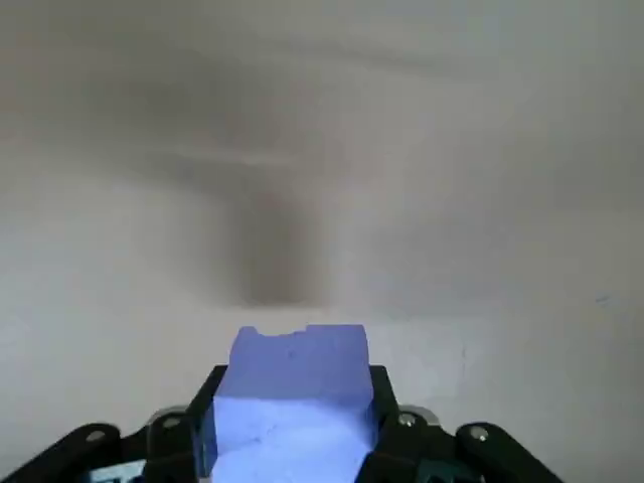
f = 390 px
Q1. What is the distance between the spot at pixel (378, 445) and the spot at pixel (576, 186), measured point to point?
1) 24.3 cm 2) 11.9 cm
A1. 1)

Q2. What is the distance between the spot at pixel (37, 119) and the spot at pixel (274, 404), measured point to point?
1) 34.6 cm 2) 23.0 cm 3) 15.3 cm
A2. 2)

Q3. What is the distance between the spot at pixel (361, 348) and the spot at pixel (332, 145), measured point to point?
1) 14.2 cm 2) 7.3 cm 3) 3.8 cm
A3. 1)

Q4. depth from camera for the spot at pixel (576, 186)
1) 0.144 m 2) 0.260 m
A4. 2)

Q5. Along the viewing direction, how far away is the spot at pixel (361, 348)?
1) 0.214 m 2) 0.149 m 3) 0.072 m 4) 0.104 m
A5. 2)

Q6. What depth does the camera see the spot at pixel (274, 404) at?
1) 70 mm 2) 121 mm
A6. 2)

